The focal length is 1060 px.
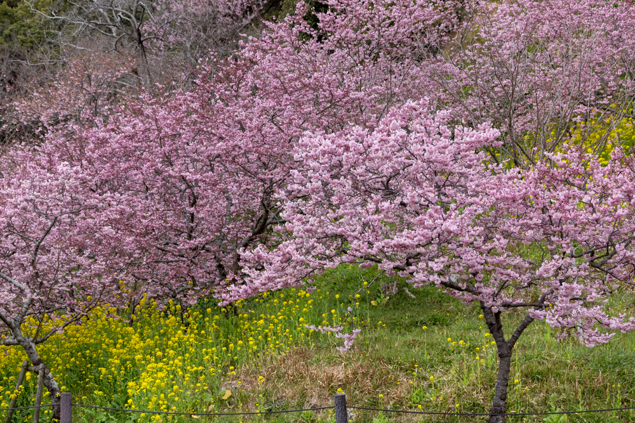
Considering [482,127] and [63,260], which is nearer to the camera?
[482,127]

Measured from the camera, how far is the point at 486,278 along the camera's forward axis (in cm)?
1397

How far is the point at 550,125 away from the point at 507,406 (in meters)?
5.93

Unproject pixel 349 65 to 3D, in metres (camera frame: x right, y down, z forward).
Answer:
(0.59, -2.68, 19.37)

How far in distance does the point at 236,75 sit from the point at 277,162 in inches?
89.4

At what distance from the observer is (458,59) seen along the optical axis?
2127 centimetres

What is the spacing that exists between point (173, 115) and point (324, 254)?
250 inches

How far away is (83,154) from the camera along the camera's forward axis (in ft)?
58.7

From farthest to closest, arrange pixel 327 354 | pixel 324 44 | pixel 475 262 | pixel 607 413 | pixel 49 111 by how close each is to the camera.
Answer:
pixel 49 111 → pixel 324 44 → pixel 327 354 → pixel 607 413 → pixel 475 262

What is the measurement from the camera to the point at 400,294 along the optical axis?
615 inches

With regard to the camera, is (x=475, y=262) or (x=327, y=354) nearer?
(x=475, y=262)

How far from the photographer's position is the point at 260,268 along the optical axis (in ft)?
51.6

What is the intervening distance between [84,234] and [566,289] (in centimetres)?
879

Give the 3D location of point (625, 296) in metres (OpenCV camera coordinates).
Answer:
(4.14, 1.14, 14.20)

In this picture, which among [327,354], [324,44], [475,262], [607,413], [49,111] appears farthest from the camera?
[49,111]

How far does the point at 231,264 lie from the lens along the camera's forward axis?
16219 millimetres

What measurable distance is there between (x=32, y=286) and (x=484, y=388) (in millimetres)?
6544

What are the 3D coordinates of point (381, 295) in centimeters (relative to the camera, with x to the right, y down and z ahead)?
(92, 120, 1512)

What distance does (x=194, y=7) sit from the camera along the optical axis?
117 feet

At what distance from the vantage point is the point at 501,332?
9.80 meters

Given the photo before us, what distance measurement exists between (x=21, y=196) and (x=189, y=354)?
2917mm

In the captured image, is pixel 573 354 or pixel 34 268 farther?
pixel 34 268

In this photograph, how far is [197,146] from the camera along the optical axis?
51.1 feet
